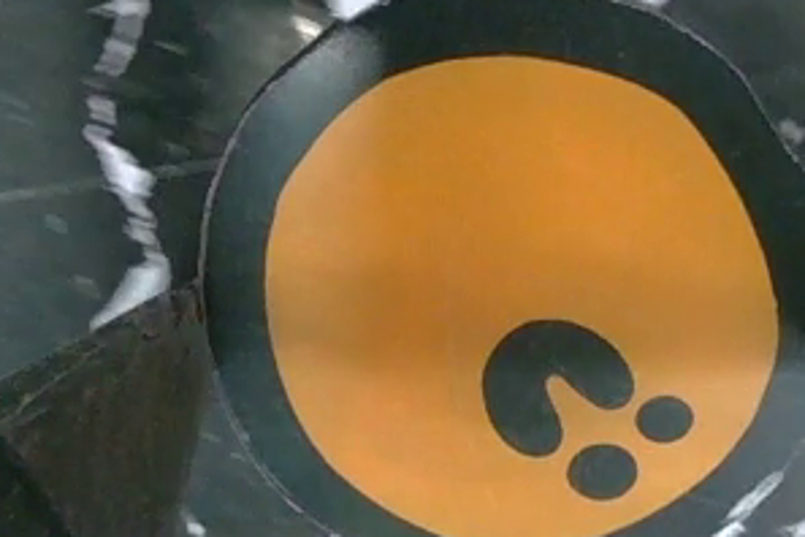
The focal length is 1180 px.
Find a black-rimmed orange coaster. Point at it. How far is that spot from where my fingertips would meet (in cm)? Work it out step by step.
Where the fingertips would meet: at (517, 322), depth ≈ 14.9 cm
Black-rimmed orange coaster: at (521, 294), depth ≈ 14.7 cm
Ahead = object depth - fingertip depth = 14.7 - 14.9 = -0.2 cm
Right of the fingertips ≈ 0.1 cm
Down from the fingertips ≈ -0.4 cm
Straight-line distance = √(ahead² + right² + down²) = √((-0.2)² + 0.1² + (-0.4)²) = 0.5 cm
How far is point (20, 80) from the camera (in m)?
0.137
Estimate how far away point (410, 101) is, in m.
0.137
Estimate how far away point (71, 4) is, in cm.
13.3
